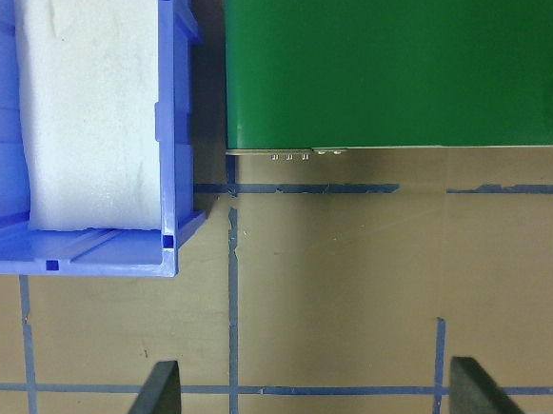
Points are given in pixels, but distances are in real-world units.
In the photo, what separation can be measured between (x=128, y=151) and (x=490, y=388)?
408 mm

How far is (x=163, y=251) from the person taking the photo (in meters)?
0.359

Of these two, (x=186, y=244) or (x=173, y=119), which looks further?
(x=186, y=244)

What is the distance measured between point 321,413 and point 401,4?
448 mm

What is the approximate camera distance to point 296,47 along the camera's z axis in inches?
15.76

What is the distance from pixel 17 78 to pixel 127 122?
11.9cm

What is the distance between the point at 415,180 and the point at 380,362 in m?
0.214

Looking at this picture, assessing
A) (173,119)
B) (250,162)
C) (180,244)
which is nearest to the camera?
(173,119)

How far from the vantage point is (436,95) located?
0.405 meters

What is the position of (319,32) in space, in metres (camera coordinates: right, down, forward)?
(0.039, -0.157, 0.399)

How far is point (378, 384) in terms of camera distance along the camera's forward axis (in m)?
0.517

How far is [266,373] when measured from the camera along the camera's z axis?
51.5cm

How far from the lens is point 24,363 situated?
516 mm

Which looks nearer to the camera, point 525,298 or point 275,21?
point 275,21

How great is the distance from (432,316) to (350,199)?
166mm

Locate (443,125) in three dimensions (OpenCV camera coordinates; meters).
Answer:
(0.153, -0.075, 0.408)

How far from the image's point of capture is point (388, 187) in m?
0.487

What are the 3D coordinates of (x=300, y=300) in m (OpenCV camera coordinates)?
(0.027, 0.107, 0.504)

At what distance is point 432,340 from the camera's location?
1.671 feet

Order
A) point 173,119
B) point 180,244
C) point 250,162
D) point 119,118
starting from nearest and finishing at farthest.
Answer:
point 173,119 → point 180,244 → point 119,118 → point 250,162

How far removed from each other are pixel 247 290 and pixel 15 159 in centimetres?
27.8

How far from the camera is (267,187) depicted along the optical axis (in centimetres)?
48.8
